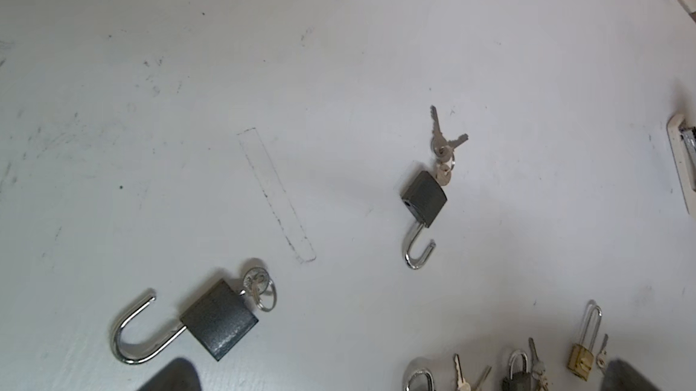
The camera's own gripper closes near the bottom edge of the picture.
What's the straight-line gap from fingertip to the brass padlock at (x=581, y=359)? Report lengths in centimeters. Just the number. 41
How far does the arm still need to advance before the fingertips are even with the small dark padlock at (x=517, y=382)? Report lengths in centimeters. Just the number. 18
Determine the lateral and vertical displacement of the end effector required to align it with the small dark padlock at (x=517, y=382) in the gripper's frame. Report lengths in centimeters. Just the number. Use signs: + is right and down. 11, 25
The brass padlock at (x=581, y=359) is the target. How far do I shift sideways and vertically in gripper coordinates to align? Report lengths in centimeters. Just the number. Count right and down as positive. 19, 28
